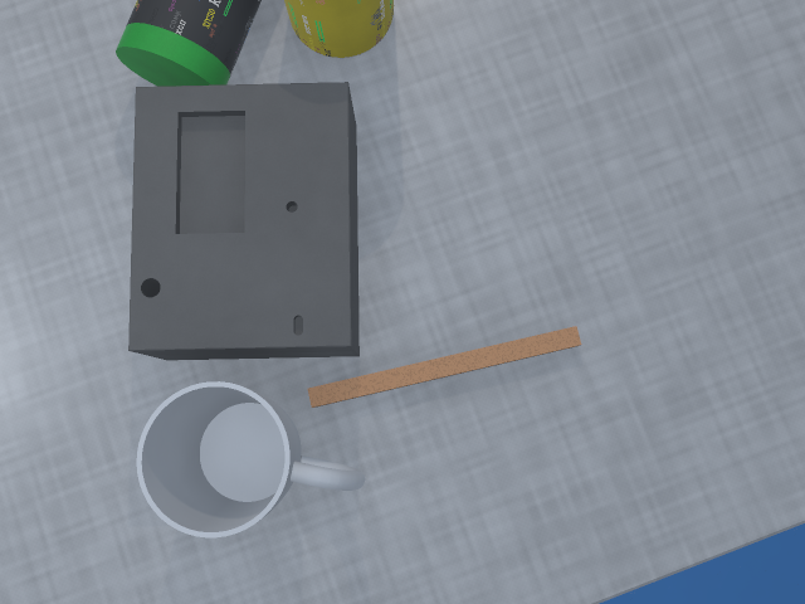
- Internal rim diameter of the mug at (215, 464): 6.8 cm
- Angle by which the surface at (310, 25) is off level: 90 deg
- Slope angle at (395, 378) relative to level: 0 deg
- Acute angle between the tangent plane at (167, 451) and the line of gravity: 3 deg
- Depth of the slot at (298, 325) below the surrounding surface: 0.5 cm
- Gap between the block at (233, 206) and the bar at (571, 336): 1.2 cm
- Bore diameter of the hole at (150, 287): 1.0 cm
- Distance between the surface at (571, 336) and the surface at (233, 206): 20.6 cm
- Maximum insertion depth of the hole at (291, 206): 0.9 cm
